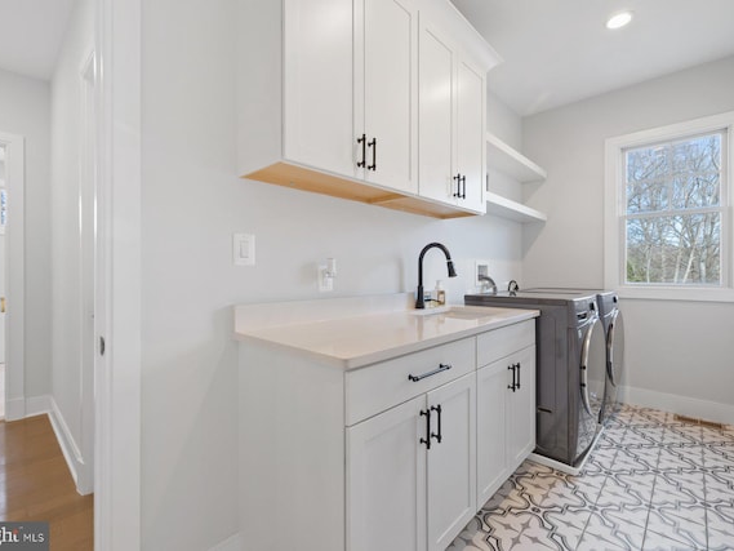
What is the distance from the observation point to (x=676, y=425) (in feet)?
8.13

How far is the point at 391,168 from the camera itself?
57.6 inches

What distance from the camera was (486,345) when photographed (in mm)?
1513

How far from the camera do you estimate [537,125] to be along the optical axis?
10.9 feet

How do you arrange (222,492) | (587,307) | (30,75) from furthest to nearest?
(30,75), (587,307), (222,492)

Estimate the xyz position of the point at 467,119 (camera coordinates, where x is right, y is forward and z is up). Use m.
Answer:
(0.55, 1.94, 0.85)

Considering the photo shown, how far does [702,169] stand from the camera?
2638 millimetres

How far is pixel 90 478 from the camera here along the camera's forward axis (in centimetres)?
175

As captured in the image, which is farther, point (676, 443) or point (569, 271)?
point (569, 271)

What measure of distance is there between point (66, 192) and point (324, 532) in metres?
2.55

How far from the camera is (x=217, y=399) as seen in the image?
51.3 inches

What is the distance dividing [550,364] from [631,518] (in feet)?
2.36

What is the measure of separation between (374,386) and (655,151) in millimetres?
3227

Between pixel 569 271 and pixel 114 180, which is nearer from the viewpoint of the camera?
pixel 114 180

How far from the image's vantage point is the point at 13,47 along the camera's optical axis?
2.38 meters

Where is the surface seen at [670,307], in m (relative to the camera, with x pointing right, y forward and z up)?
(2.35, 2.72, -0.25)

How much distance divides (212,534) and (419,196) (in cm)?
155

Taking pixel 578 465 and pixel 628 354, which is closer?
pixel 578 465

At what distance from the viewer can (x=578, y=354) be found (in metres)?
1.88

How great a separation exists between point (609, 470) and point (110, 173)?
2617 mm

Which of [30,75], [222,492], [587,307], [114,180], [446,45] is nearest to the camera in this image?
[114,180]

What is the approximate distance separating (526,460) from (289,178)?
1.99m

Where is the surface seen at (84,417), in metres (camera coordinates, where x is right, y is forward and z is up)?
(-1.39, 1.79, -0.70)
